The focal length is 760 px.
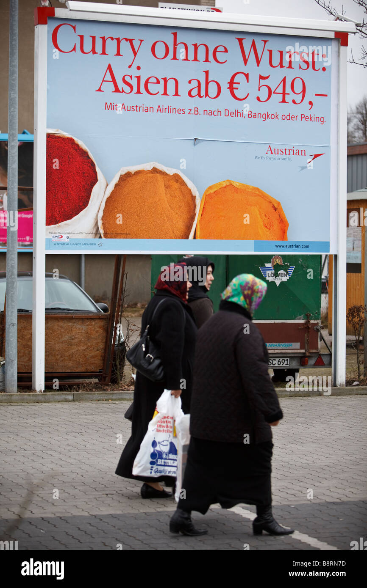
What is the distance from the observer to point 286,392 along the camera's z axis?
11.2 metres

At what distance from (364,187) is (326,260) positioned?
1085 cm

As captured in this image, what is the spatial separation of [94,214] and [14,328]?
190cm

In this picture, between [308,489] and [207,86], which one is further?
[207,86]

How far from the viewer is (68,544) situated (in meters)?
4.88

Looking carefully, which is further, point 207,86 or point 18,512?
point 207,86

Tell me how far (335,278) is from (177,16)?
14.7 feet

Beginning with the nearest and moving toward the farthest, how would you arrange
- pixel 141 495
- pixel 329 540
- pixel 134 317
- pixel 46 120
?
pixel 329 540, pixel 141 495, pixel 46 120, pixel 134 317

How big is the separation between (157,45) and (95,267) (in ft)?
50.4

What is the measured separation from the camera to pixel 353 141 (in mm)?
37062

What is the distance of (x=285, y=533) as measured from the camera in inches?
202

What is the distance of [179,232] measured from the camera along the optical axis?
1084 centimetres

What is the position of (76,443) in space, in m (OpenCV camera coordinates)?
(-1.13, 1.57, 8.02)

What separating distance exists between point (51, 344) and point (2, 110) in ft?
63.0

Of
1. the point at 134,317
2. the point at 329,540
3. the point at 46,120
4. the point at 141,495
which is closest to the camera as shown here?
the point at 329,540

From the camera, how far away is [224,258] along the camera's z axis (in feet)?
37.7

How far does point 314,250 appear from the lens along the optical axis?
11336 mm

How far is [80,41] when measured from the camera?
34.2 ft

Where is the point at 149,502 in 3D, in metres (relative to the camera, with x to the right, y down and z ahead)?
(-0.27, 1.66, 6.04)

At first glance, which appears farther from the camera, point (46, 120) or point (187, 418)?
point (46, 120)

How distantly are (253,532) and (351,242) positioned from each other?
12328 millimetres

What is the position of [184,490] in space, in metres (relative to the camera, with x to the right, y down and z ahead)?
(0.01, 1.33, 5.12)
